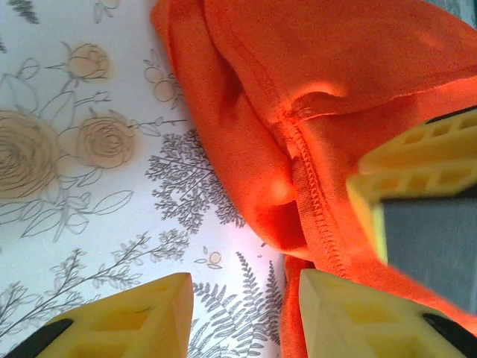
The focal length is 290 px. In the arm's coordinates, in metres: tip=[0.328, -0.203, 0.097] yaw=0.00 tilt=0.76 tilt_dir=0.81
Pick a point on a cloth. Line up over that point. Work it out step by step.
Cloth: at (297, 86)
Spot straight below the gripper: (166, 251)
Error right in the image ≈ 0.059 m
Error up in the image ≈ 0.091 m
Image right, in the arm's axes = (cos(yaw), sin(yaw)) = (cos(0.00), sin(0.00)) = (1.000, 0.000)
Image up, in the arm's axes = (-sin(yaw), cos(yaw)) = (0.000, 1.000)
Move = error right × image right + error up × image up = 0.059 × (1.000, 0.000) + 0.091 × (0.000, 1.000) = (0.059, 0.091) m
Target = tip + move = (0.328, -0.203) + (0.059, 0.091) = (0.387, -0.112) m
Length of the move = √(0.059² + 0.091²) = 0.108 m
Lined up to begin with (within 0.02 m)? 0.108 ≥ 0.02, so no
